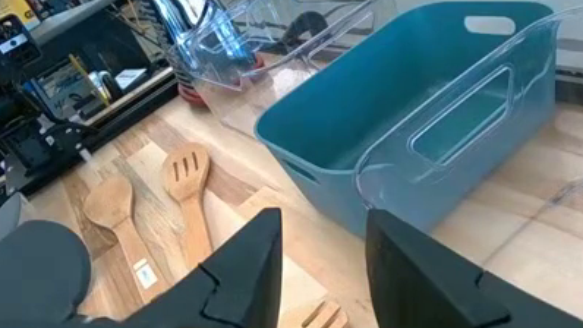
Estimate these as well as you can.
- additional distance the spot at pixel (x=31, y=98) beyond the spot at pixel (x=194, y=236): 24.1 centimeters.
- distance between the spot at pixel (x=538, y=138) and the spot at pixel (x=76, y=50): 104.8 centimeters.
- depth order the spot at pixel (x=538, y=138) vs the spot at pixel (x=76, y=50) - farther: The spot at pixel (x=76, y=50).
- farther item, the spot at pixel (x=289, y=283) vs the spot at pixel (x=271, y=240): The spot at pixel (x=289, y=283).
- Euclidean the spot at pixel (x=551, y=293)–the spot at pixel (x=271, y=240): 22.7 centimeters.
